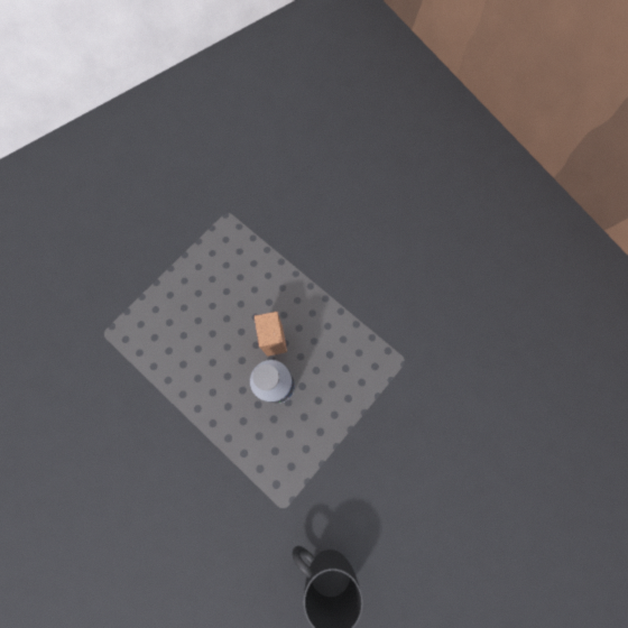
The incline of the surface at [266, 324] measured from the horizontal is 0 deg.
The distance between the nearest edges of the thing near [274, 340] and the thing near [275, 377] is 2 centimeters.
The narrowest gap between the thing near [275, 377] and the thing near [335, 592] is 19 centimeters.
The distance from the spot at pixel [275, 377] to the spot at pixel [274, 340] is 9 centimeters.
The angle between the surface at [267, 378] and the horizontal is 0 deg.
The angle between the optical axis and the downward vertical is 14 deg.
